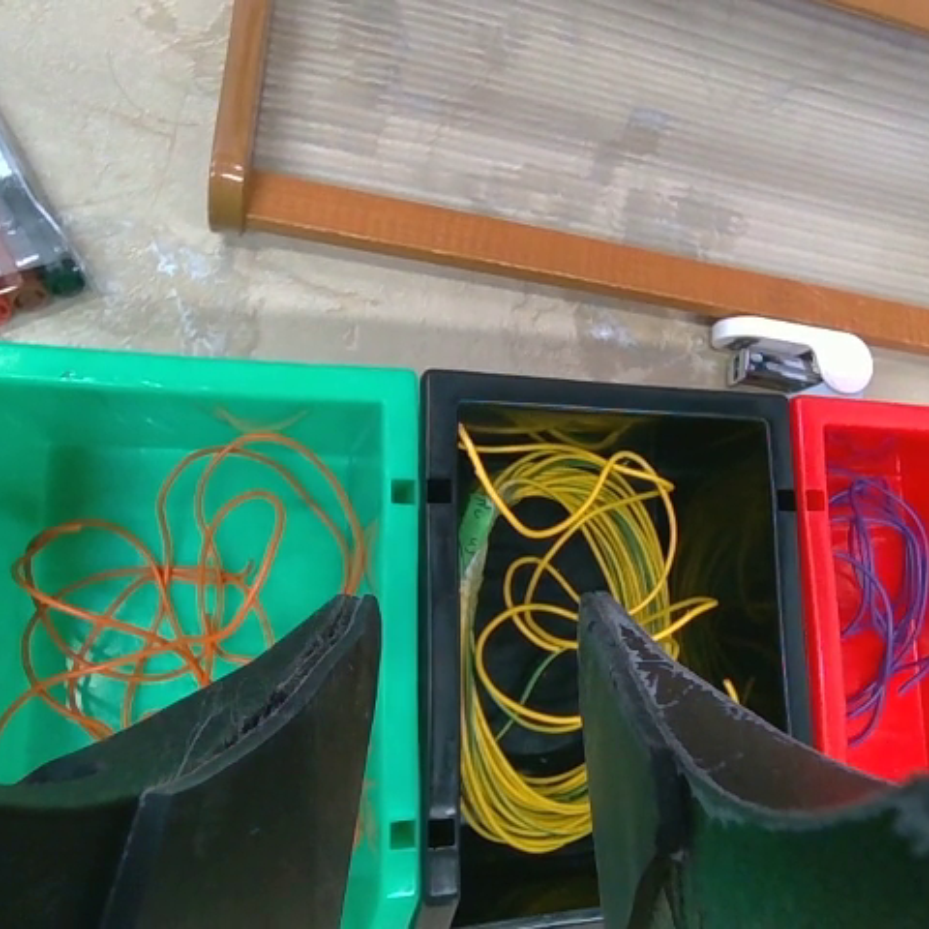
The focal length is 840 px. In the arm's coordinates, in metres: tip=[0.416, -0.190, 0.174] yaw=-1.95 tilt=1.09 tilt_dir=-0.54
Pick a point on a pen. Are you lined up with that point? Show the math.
Pen: pixel (37, 240)
Going straight down, the gripper lands at: (402, 632)
Error right in the image ~ -0.116 m
Error up in the image ~ 0.127 m
Image right, in the arm's axes = (cos(yaw), sin(yaw)) = (cos(-1.95), sin(-1.95)) = (-0.370, -0.929)
Image up, in the arm's axes = (-sin(yaw), cos(yaw)) = (0.929, -0.370)
Move = error right * image right + error up * image up = -0.116 * (-0.370, -0.929) + 0.127 * (0.929, -0.370) = (0.161, 0.061) m
Target = tip + move = (0.416, -0.190) + (0.161, 0.061) = (0.577, -0.129) m
Length of the move = sqrt(0.161**2 + 0.061**2) = 0.172 m
Lined up (within 0.02 m)? 0.172 >= 0.02, so no
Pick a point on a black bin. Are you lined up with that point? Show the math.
Black bin: pixel (709, 434)
Going straight down, the gripper lands at: (402, 632)
Error right in the image ~ 0.099 m
Error up in the image ~ 0.065 m
Image right, in the arm's axes = (cos(yaw), sin(yaw)) = (cos(-1.95), sin(-1.95)) = (-0.370, -0.929)
Image up, in the arm's axes = (-sin(yaw), cos(yaw)) = (0.929, -0.370)
Move = error right * image right + error up * image up = 0.099 * (-0.370, -0.929) + 0.065 * (0.929, -0.370) = (0.024, -0.116) m
Target = tip + move = (0.416, -0.190) + (0.024, -0.116) = (0.440, -0.306) m
Length of the move = sqrt(0.024**2 + (-0.116)**2) = 0.118 m
Lined up (within 0.02 m)? 0.118 >= 0.02, so no
